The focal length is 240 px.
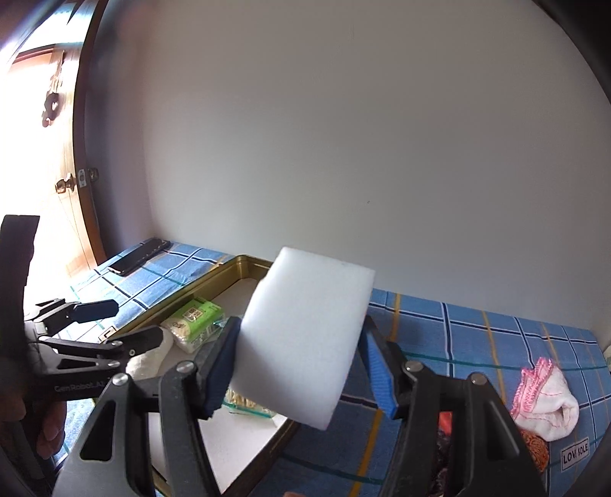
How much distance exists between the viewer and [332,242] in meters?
0.361

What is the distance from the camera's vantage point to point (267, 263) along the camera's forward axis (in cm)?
33.5

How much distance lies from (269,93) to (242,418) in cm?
41.4

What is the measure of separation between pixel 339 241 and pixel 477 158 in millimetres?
246

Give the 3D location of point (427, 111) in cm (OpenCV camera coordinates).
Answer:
(16.6, -19.4, 22.2)

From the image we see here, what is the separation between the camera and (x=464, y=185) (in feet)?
0.797

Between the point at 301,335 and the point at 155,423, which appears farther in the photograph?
the point at 155,423

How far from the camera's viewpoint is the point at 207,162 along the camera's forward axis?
0.388m

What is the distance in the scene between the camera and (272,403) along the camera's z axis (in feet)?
0.287

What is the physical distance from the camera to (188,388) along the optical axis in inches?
2.52

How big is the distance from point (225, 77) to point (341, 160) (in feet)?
0.850

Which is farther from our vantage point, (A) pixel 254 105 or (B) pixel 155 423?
(A) pixel 254 105

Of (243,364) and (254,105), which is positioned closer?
(243,364)

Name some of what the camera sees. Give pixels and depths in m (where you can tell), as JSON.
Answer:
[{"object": "wooden door", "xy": [65, 184]}, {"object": "white sponge block", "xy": [306, 337], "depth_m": 0.099}, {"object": "pink-trimmed white sock", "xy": [546, 401]}]

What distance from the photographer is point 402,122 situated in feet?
0.801

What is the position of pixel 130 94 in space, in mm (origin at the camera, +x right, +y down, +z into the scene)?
(-452, -449, 380)

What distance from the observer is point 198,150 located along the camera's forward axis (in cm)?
38.4

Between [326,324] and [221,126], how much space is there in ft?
1.274
